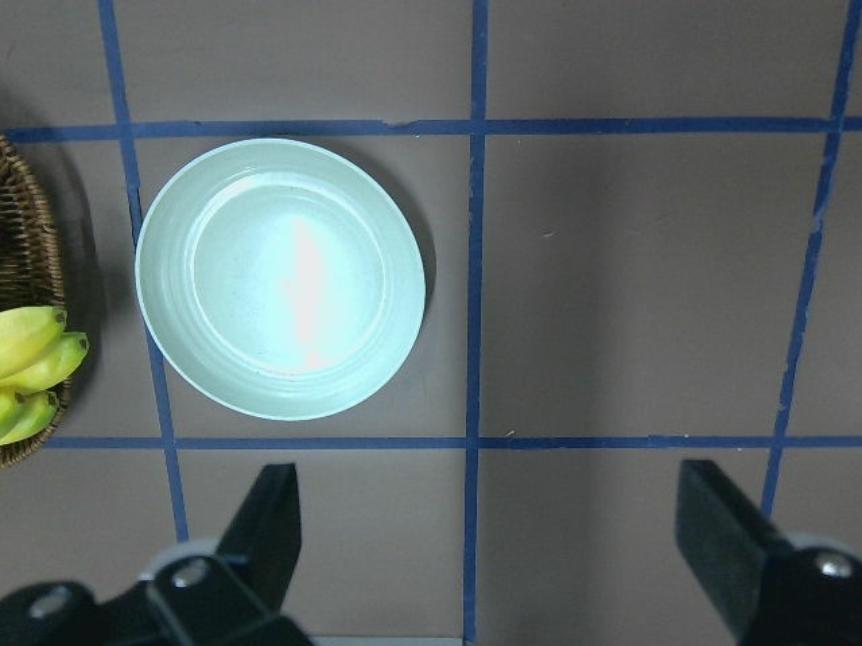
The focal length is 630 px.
the plate span across (m) = 0.196
estimated depth of the plate (m) = 0.448
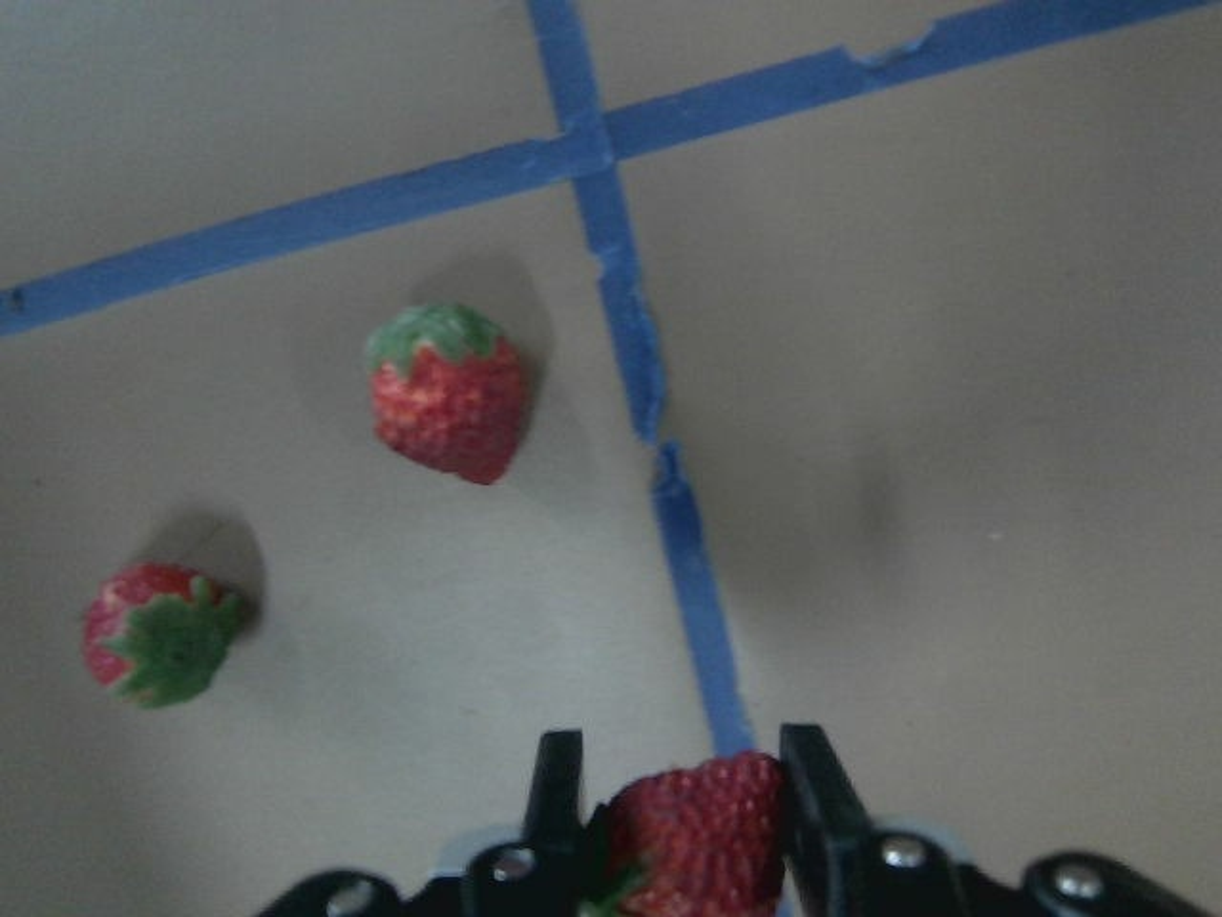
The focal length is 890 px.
the strawberry at pixel <447, 381> span across (m) = 0.030
estimated depth of the strawberry at pixel <447, 381> (m) = 0.170
